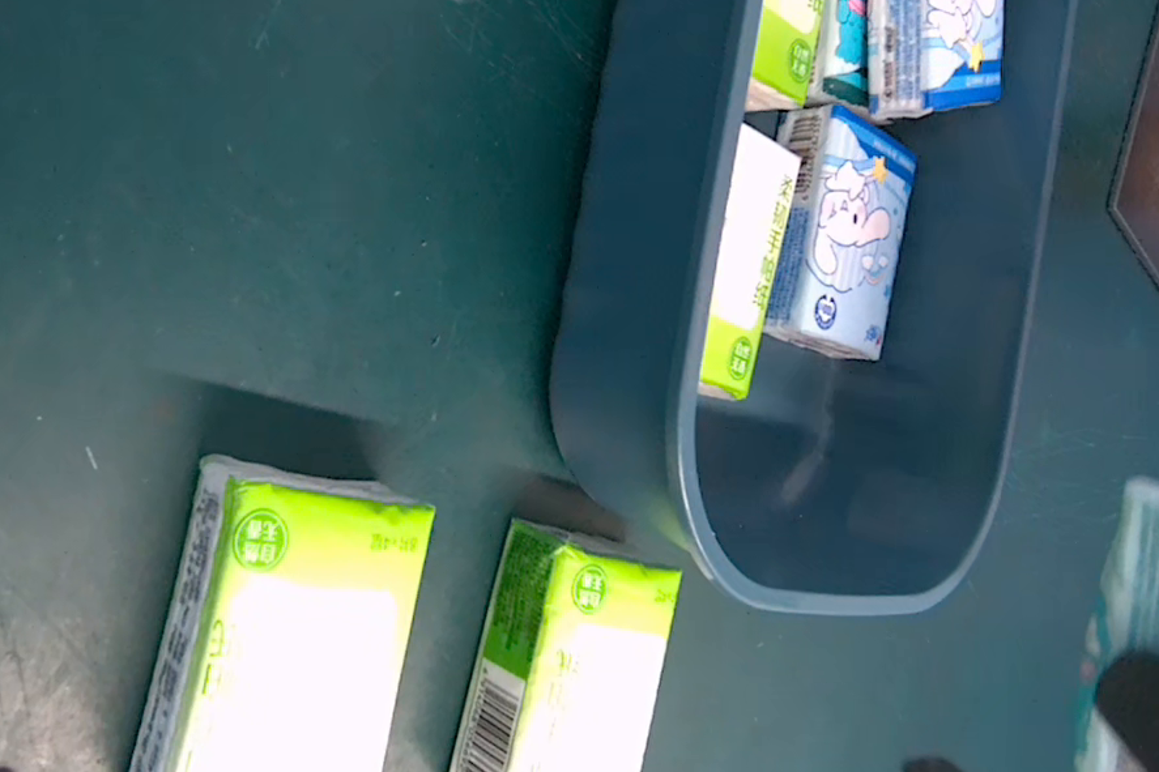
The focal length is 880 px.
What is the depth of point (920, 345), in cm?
30.3
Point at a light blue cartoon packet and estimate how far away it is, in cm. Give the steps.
Pixel: (857, 166)
Edges: (811, 348), (855, 113)
Size in the image = √((855 − 811)² + (348 − 113)²) = 239 px
Real size ≈ 7.4 cm
Depth = focal length × real size / size in the image = 880 × 7.4 / 239 = 27.2 cm
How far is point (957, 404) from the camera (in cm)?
29.3
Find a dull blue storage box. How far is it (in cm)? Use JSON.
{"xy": [822, 493], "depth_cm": 30.6}
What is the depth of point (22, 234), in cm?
17.5
